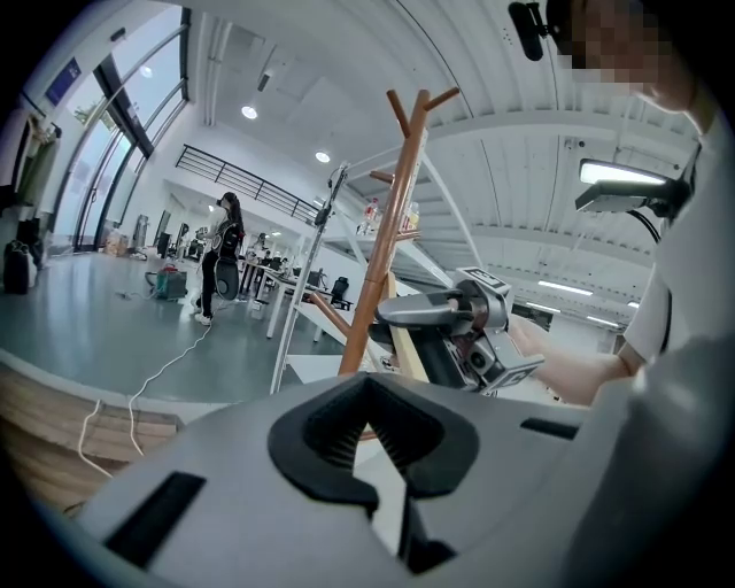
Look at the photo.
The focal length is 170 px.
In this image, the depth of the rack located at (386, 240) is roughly ten inches.
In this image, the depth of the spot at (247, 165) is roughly one hundred thirty-three inches.
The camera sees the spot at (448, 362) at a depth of seven inches.
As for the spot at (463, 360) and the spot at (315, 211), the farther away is the spot at (315, 211).
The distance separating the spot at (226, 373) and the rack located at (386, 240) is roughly sixty inches.
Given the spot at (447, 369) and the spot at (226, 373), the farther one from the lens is the spot at (226, 373).
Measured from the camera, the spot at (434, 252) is sixty-eight inches away.
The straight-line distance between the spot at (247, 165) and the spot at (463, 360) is two hundred twenty-one inches.
